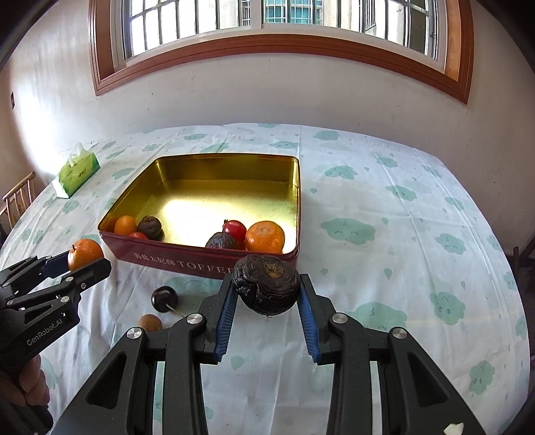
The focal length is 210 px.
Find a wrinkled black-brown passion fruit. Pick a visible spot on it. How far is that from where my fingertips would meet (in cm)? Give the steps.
Where the fingertips would meet: at (268, 284), depth ≈ 12.9 cm
Wrinkled black-brown passion fruit: at (266, 285), depth ≈ 10.3 cm
Ahead = object depth − fingertip depth = 10.3 − 12.9 = -2.6 cm
Right of the fingertips ≈ -0.1 cm
Down from the fingertips ≈ -0.7 cm
Straight-line distance = √(ahead² + right² + down²) = √((-2.6)² + (-0.1)² + (-0.7)²) = 2.7 cm
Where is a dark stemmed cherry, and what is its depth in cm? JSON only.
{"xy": [165, 298], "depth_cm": 16.5}
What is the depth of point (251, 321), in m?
0.172
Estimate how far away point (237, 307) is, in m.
0.181
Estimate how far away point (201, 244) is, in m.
0.235
